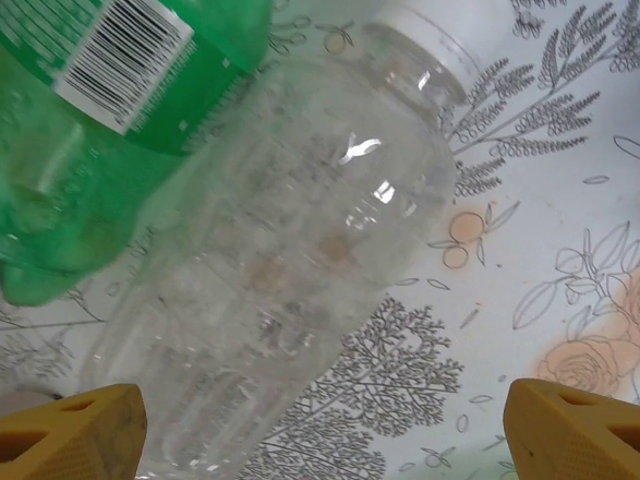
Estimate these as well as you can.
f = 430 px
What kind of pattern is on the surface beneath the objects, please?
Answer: A floral and leaf pattern
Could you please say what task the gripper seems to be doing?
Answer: It seems to be reaching down to pick up a clear plastic bottle.
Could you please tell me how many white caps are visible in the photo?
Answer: One
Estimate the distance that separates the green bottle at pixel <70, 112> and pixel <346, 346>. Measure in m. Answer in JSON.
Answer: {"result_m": 0.117}
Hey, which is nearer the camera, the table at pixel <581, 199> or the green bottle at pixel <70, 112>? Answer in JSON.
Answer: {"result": "green bottle"}
